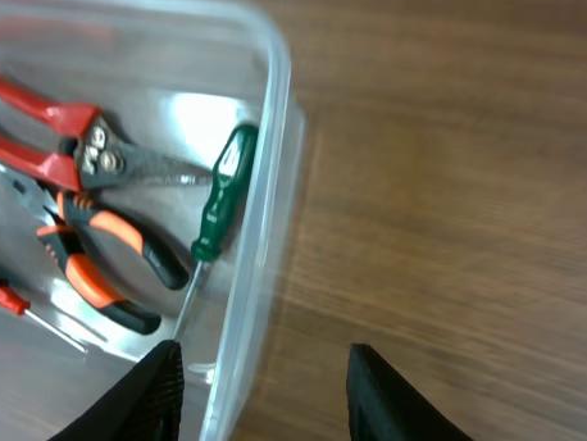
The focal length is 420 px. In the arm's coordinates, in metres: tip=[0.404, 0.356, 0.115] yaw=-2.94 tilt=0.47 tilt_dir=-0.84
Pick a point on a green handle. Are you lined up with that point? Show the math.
Green handle: pixel (235, 163)
Spot straight below the gripper: (324, 271)
Offset right in the picture: about -0.042 m
Offset up in the picture: about 0.055 m
Picture right, in the arm's axes = (cos(yaw), sin(yaw)) = (cos(-2.94), sin(-2.94)) = (-0.980, -0.200)
Picture up, in the arm's axes = (-sin(yaw), cos(yaw)) = (0.200, -0.980)
Move = offset right * picture right + offset up * picture up = -0.042 * (-0.980, -0.200) + 0.055 * (0.200, -0.980) = (0.052, -0.045) m
Goal = tip + move = (0.404, 0.356) + (0.052, -0.045) = (0.456, 0.311) m
Length of the move = sqrt(0.052^2 + (-0.045)^2) = 0.069 m
Lined up (within 0.02 m)? 0.069 >= 0.02, so no
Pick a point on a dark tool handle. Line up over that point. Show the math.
Dark tool handle: pixel (81, 212)
Spot straight below the gripper: (324, 271)
Offset right in the picture: about -0.132 m
Offset up in the picture: about 0.029 m
Picture right, in the arm's axes = (cos(yaw), sin(yaw)) = (cos(-2.94), sin(-2.94)) = (-0.980, -0.200)
Picture up, in the arm's axes = (-sin(yaw), cos(yaw)) = (0.200, -0.980)
Move = offset right * picture right + offset up * picture up = -0.132 * (-0.980, -0.200) + 0.029 * (0.200, -0.980) = (0.135, -0.002) m
Goal = tip + move = (0.404, 0.356) + (0.135, -0.002) = (0.539, 0.354) m
Length of the move = sqrt(0.135^2 + (-0.002)^2) = 0.135 m
Lined up to begin with (within 0.02 m)? 0.135 >= 0.02, so no
